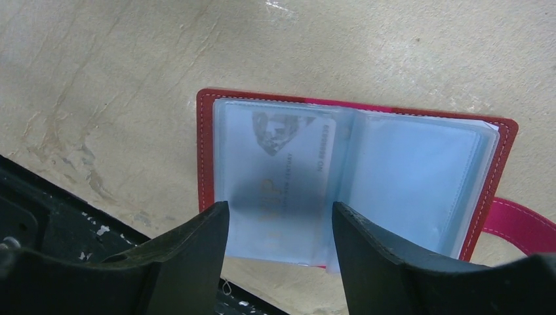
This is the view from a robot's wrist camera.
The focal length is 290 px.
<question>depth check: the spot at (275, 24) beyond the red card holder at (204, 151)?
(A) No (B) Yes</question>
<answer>A</answer>
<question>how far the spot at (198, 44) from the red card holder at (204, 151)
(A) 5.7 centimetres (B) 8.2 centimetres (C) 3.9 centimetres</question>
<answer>A</answer>
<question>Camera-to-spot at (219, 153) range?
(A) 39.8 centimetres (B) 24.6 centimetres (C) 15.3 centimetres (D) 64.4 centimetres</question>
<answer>C</answer>
